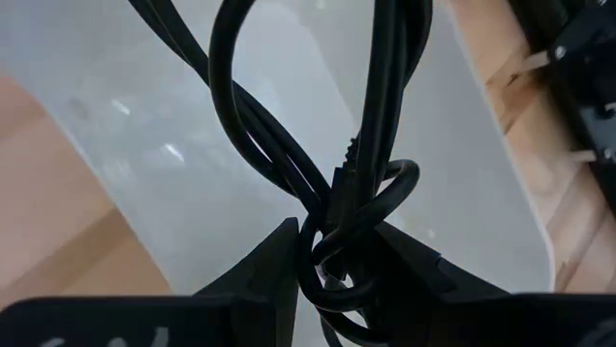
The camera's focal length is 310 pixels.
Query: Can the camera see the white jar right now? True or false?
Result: False.
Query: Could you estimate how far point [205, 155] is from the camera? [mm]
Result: 157 millimetres.
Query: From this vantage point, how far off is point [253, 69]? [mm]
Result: 172 millimetres.
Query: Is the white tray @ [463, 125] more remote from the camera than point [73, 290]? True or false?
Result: True.
